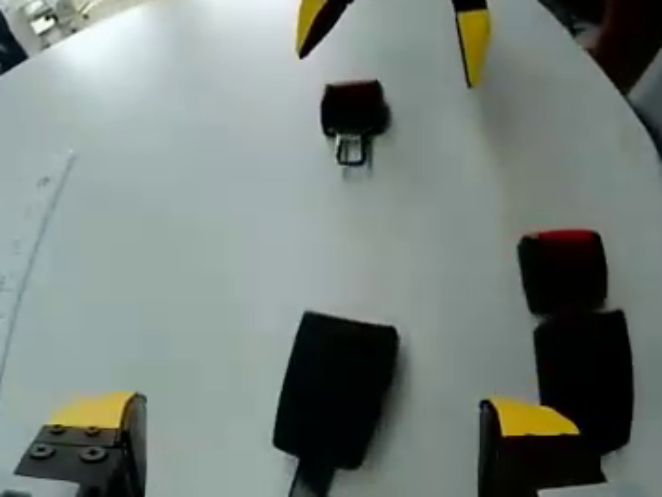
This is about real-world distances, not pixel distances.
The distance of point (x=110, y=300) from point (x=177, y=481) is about 137 millimeters.
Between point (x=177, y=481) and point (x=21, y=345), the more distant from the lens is point (x=21, y=345).
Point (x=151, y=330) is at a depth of 235 millimeters.
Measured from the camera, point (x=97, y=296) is 254 millimeters away.
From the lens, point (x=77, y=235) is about 290 millimeters away.
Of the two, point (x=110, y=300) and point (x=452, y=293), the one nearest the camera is point (x=452, y=293).
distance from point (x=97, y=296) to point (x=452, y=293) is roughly 244 millimeters
